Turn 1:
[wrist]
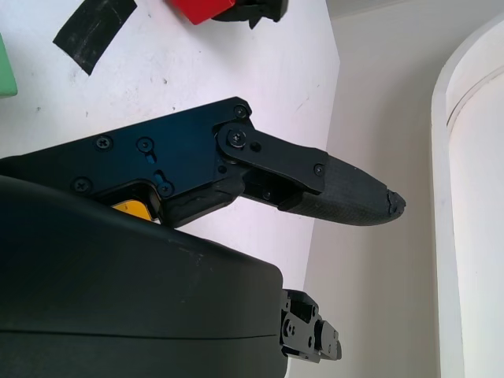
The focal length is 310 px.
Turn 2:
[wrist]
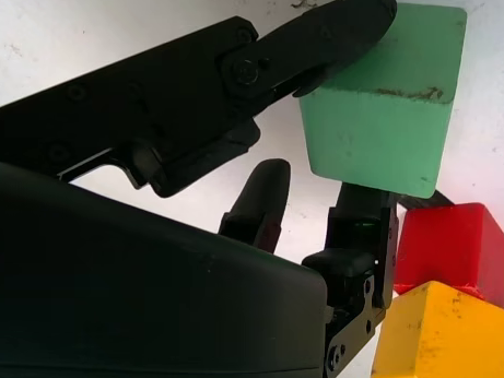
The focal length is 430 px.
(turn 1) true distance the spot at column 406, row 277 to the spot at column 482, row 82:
0.665 m.
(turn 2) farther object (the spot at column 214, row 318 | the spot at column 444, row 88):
The spot at column 444, row 88.
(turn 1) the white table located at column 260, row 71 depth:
0.482 m.
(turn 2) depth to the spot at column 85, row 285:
0.058 m.
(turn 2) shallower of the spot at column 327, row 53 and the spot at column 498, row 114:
The spot at column 327, row 53.
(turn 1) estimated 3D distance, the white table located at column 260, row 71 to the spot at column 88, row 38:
0.293 m.
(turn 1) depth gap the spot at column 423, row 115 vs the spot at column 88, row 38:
0.654 m.
